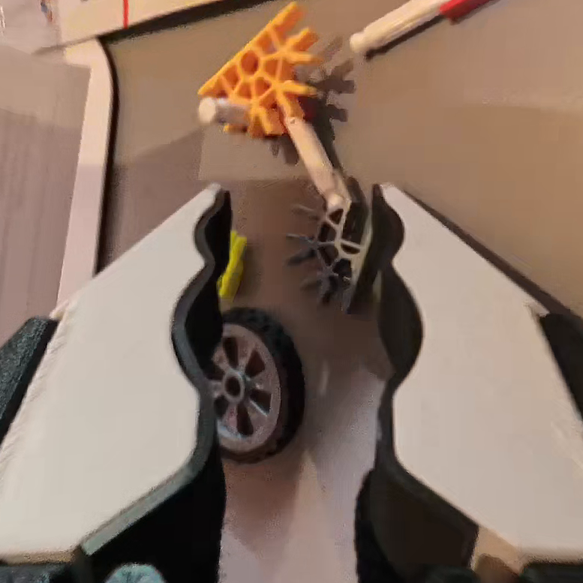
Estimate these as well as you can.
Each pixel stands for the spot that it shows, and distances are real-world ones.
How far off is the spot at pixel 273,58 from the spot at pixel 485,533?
12 cm.

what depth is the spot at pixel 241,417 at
19 cm.

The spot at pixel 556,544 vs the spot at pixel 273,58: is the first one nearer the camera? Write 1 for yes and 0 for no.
1

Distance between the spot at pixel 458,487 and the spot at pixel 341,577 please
12 cm.

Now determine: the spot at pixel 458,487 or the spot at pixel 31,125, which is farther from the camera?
The spot at pixel 31,125.

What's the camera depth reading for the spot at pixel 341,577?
17 cm.

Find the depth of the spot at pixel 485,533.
6 cm.

